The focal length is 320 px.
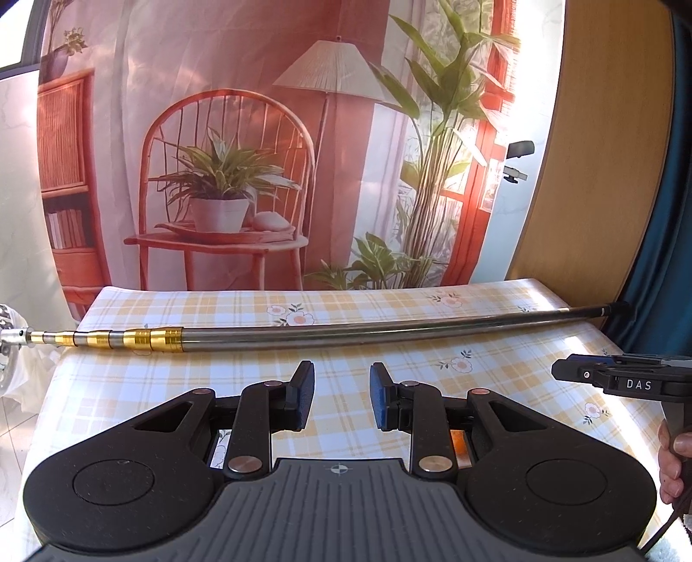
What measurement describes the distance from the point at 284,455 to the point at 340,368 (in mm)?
134

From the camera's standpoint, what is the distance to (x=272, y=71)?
0.551 meters

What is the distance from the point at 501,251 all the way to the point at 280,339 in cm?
100.9

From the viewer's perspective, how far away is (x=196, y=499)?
0.153ft

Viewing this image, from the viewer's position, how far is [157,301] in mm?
440

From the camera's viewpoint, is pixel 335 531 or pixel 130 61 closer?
pixel 335 531

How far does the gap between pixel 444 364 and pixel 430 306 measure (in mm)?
145

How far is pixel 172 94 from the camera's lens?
20.80 inches

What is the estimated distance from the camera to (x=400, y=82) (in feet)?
2.000

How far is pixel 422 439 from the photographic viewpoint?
2.74 inches

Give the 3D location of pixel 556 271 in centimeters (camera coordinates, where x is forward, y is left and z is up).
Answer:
(68.1, -54.6, 5.2)

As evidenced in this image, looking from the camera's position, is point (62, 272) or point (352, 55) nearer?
point (352, 55)

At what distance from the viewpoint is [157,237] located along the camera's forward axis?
0.698m

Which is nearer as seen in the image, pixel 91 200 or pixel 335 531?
pixel 335 531

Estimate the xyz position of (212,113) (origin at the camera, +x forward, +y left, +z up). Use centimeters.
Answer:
(57.4, 27.0, 38.0)

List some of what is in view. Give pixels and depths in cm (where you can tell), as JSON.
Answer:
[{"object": "long metal telescopic pole", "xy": [346, 333], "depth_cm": 40.2}, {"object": "wooden panel", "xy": [606, 151]}]

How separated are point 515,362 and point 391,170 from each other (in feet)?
1.697

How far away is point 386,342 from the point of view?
1.378 feet
